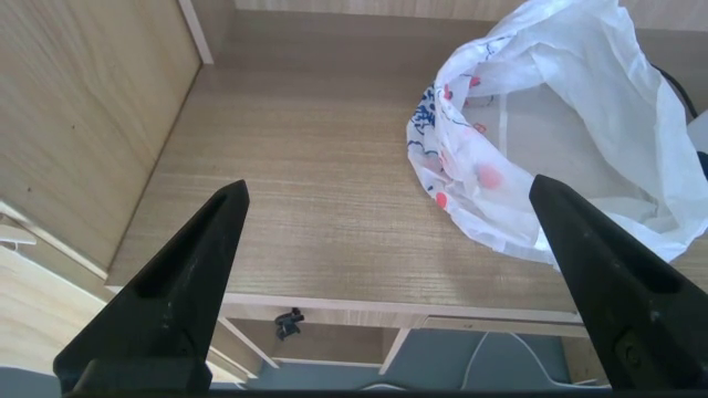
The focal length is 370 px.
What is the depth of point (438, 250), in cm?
34.5
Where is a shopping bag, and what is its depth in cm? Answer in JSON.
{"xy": [553, 144], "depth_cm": 42.0}
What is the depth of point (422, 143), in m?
0.400
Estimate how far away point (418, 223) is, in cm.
35.9
